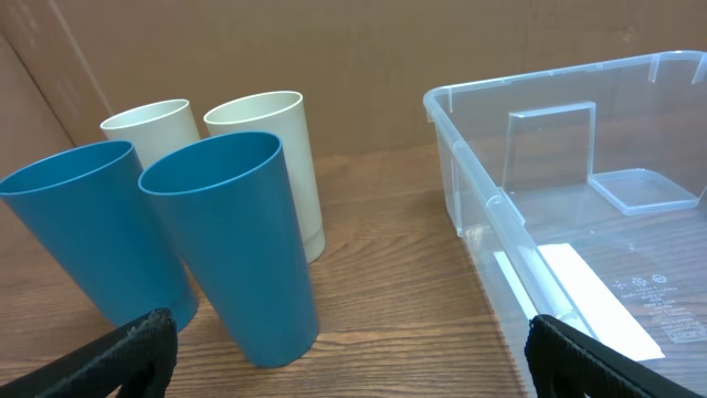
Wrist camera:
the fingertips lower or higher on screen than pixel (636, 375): Higher.
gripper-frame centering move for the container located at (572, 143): 24.4 centimeters to the right, then 4.5 centimeters down.
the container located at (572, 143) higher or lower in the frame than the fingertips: Higher.
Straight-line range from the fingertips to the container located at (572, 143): 40.1 centimeters.
